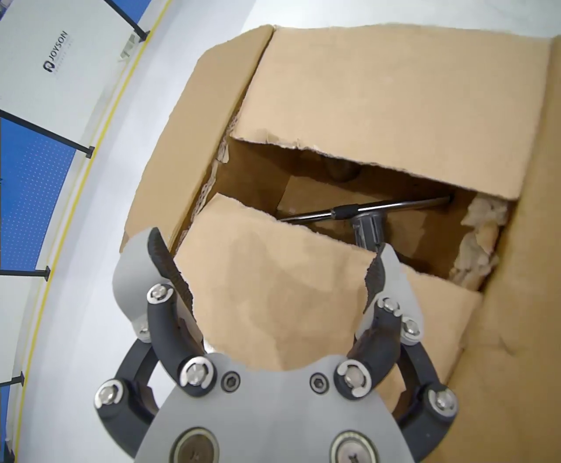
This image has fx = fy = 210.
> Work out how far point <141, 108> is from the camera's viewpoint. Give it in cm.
182.3 centimetres or so.
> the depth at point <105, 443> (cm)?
134.0 centimetres or so.
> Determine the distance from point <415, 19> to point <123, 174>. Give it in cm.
Looks like 209.5 centimetres.
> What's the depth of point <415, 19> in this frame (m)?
Depth: 0.314 metres.
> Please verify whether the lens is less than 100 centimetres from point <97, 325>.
no
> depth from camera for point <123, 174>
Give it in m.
Estimated at 1.750 metres.
